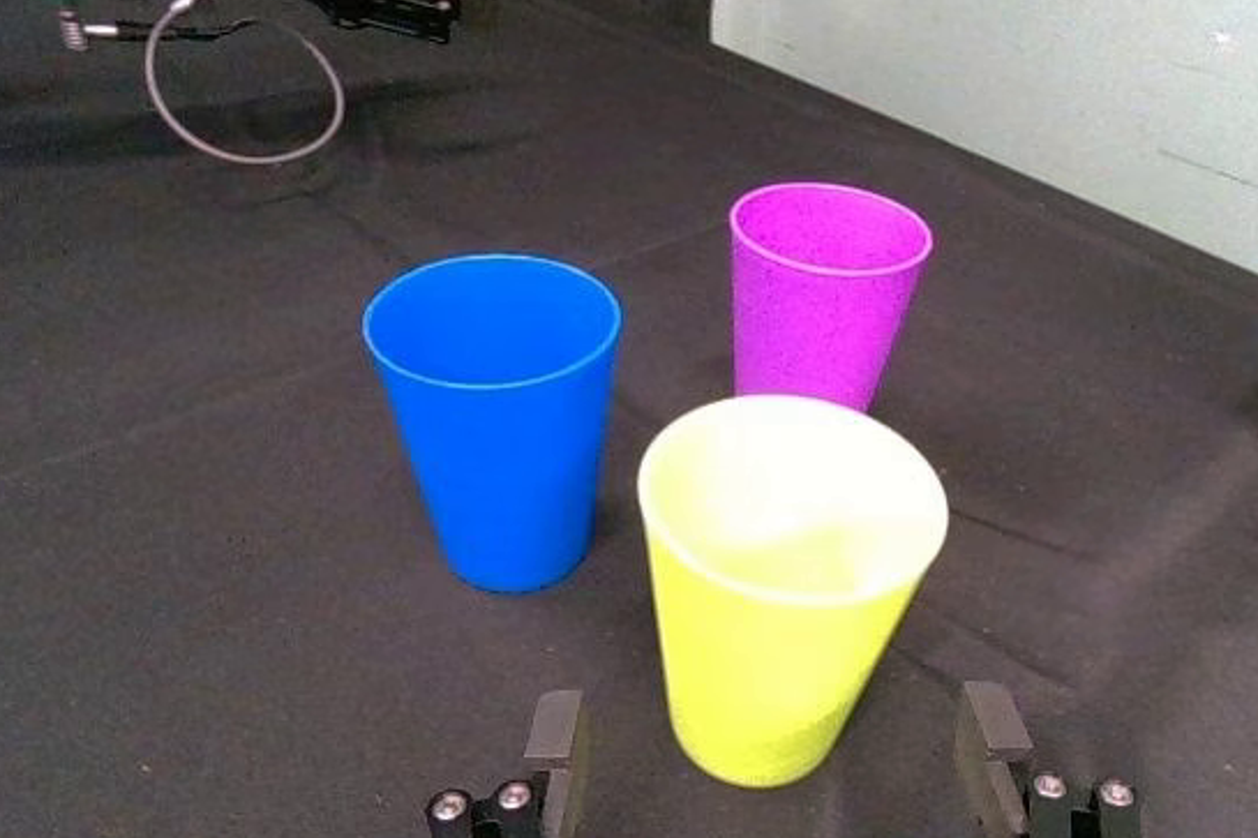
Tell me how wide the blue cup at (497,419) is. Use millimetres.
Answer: 54 millimetres
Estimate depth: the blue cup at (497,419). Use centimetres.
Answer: 21.5 centimetres
